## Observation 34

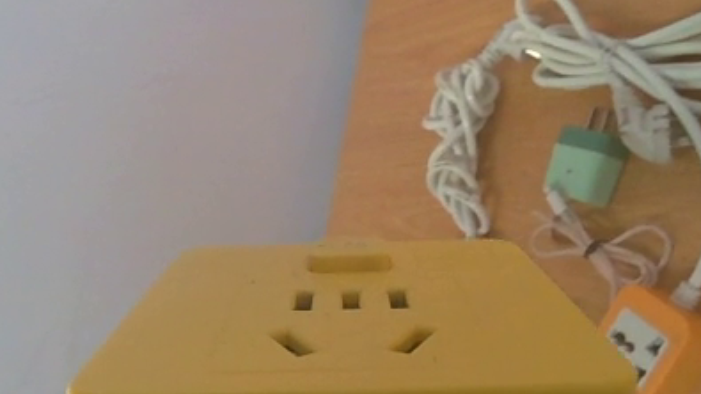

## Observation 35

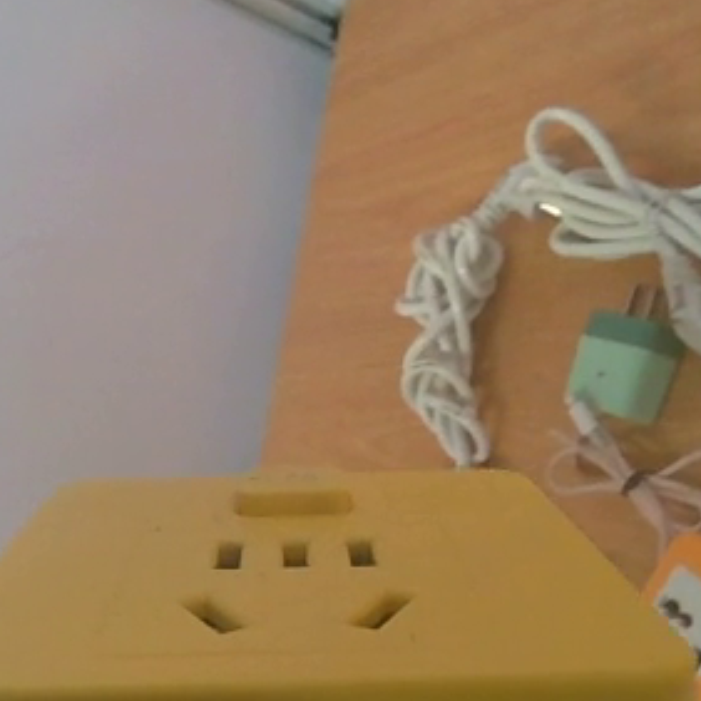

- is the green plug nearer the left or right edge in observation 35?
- right
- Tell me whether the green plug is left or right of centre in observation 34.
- right
